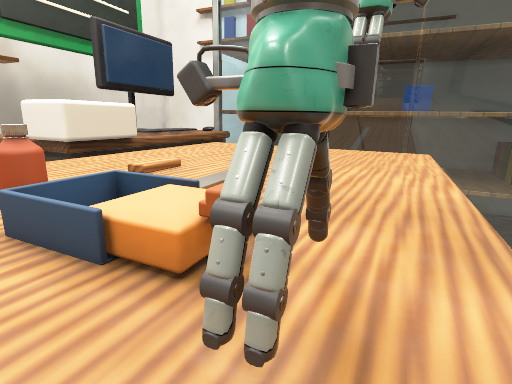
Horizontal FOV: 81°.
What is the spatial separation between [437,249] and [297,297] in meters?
0.194

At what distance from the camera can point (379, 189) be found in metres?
0.619

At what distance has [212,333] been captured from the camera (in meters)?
0.143

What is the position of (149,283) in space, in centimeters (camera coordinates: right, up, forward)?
(-9.0, -7.7, 25.6)

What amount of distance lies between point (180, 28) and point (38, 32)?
2.321m

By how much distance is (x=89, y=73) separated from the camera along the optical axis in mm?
3214

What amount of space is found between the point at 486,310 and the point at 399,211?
256 mm

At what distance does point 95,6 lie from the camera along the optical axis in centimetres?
222.9

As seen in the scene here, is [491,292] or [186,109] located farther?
[186,109]

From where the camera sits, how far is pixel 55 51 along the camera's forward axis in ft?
9.447

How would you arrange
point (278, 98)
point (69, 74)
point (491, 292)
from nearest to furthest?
point (278, 98), point (491, 292), point (69, 74)

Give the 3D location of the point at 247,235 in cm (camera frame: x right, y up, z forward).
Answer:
(-0.4, -2.1, 14.6)

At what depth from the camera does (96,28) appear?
183.5 cm

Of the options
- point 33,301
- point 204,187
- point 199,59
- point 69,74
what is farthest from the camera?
point 69,74

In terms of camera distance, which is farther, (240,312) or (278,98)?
(240,312)

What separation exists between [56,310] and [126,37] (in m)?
2.223

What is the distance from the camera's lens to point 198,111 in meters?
4.071

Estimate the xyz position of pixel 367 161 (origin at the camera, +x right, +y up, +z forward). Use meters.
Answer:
(0.382, 0.105, 1.034)

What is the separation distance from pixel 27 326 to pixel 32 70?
335.0 centimetres

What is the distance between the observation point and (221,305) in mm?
140

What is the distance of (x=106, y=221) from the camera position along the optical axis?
0.281 meters

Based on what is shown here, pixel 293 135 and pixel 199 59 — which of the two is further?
pixel 199 59

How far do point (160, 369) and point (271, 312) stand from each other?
0.286ft
